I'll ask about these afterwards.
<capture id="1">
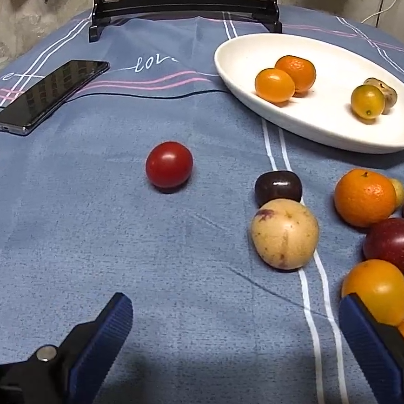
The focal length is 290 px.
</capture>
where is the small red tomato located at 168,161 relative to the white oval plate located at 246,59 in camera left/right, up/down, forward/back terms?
left by 58 mm, down by 159 mm, back by 135 mm

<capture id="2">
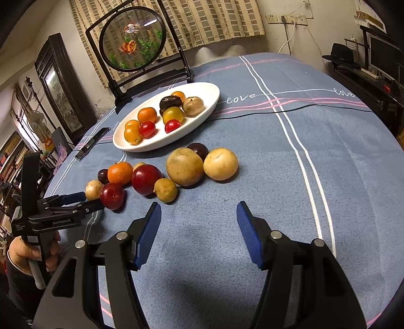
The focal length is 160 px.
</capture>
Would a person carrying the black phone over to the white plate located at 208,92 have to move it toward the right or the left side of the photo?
right

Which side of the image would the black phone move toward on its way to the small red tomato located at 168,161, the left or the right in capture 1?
right

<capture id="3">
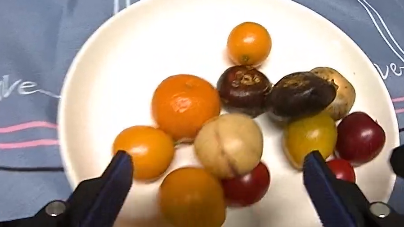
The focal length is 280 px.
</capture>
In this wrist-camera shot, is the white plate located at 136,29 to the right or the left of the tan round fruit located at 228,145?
left

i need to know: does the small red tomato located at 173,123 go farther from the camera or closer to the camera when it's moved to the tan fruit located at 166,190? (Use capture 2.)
closer

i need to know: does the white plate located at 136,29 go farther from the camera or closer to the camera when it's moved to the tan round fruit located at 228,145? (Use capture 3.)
closer

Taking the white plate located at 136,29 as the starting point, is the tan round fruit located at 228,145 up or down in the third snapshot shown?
down

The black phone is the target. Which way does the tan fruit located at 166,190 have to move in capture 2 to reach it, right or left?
left

